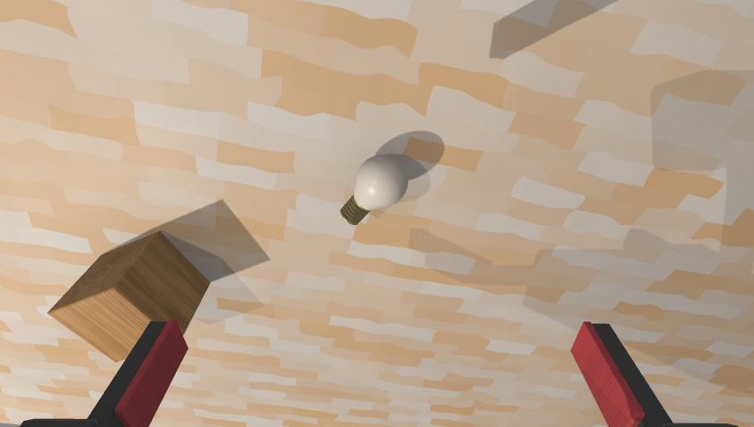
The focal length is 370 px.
lateral correction for the block = Left.
hand lateral shift for the point at (725,315) = 23 cm to the right.
tool tip to the block along axis = 6 cm.
sideways offset of the point at (277,372) from fingertips = 8 cm to the left.
distance, fingertips to the bulb = 8 cm.
